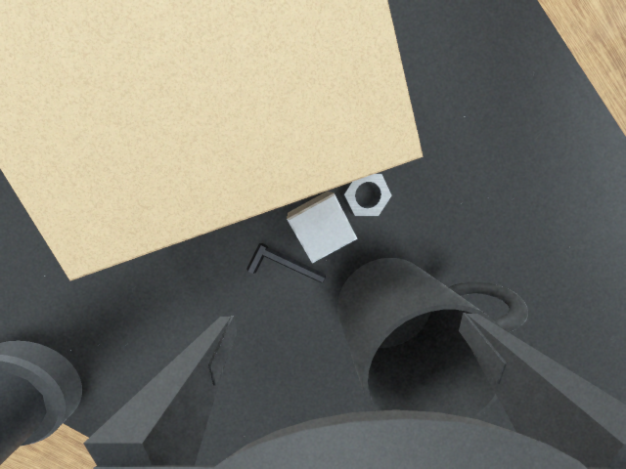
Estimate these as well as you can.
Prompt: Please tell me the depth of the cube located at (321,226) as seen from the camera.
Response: about 6.8 in

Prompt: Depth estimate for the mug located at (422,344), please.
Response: about 8.8 in

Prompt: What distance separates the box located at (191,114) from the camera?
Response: about 4.3 in

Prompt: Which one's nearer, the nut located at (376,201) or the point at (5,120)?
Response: the point at (5,120)

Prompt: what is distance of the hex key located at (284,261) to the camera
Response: about 8.1 in

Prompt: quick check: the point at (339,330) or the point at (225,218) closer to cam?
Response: the point at (225,218)

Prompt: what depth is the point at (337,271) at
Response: about 8.7 in

